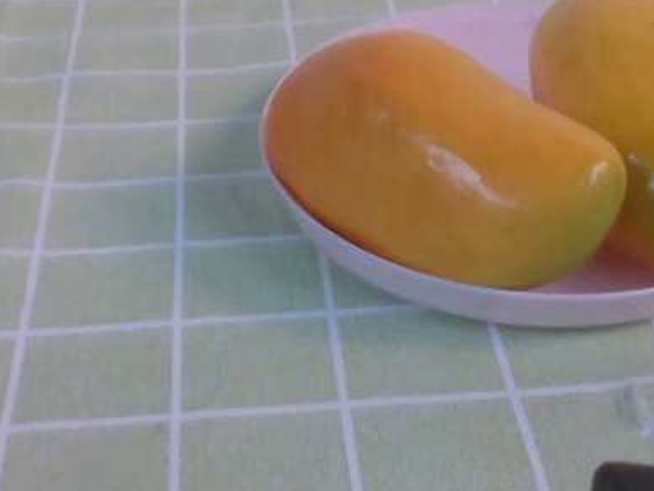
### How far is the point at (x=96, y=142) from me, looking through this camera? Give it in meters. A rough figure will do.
0.40 meters.

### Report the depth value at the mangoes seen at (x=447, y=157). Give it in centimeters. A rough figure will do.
29 centimeters.

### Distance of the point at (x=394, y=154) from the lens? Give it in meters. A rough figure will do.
0.30 meters.

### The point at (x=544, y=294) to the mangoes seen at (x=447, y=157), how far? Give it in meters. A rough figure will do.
0.05 meters.

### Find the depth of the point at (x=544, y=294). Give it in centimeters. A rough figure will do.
29 centimeters.

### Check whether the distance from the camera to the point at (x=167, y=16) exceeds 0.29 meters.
Yes.

